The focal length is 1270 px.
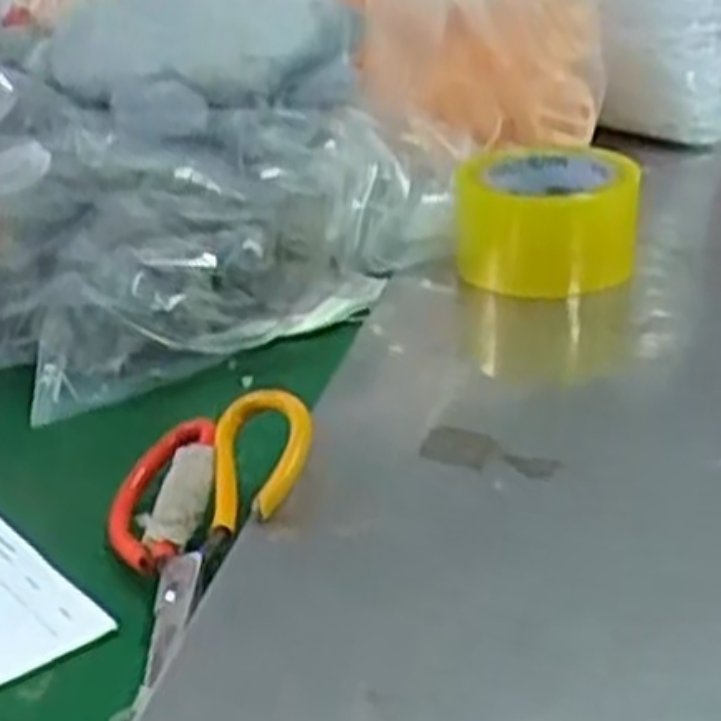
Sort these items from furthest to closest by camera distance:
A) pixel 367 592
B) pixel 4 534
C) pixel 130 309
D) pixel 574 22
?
pixel 574 22, pixel 130 309, pixel 4 534, pixel 367 592

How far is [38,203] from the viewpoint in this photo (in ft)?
2.447

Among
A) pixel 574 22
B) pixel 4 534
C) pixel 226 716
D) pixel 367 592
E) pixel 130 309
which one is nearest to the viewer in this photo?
pixel 226 716

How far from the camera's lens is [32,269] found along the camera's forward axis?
73.0 cm

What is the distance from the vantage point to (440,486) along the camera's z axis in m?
0.566

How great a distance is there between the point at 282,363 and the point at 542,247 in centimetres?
16.6

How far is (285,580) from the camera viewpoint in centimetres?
50.9

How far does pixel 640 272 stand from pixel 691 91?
241 mm

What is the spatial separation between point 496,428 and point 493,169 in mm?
205

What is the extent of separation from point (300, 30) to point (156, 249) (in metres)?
0.171

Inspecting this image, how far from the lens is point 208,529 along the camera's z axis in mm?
559

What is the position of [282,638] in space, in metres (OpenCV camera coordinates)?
(-0.029, 0.106, 0.476)

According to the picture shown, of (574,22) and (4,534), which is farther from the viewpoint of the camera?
(574,22)

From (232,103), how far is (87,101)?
0.293ft

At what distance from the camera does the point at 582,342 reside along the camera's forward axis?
74.2cm

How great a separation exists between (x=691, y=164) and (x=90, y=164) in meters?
0.442

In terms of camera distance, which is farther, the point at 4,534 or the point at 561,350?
the point at 561,350

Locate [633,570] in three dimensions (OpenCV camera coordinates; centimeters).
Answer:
(11.1, 8.5, 51.7)

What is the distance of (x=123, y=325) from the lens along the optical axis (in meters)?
0.718

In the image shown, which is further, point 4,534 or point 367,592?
point 4,534

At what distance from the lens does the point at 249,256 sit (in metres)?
0.756

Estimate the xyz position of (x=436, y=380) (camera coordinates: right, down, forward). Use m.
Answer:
(0.044, 0.012, 0.745)

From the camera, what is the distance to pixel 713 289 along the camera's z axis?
0.777 metres
